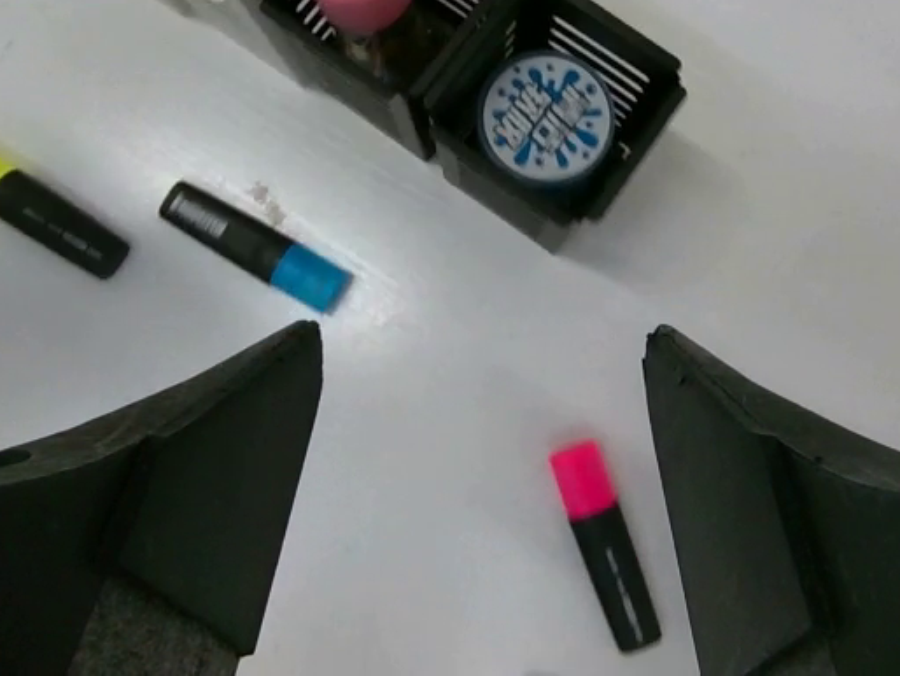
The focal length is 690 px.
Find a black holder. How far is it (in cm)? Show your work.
Location: (548, 14)
Edge pixels: (462, 50), (635, 169)
Apparent size = √((635 - 462)² + (169 - 50)²) = 210 px
Physical size ≈ 8.5 cm
Distance = focal length · physical size / apparent size = 690 · 8.5 / 210 = 27.9 cm
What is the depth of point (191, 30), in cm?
38.7
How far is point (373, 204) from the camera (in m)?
0.377
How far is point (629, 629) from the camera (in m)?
0.340
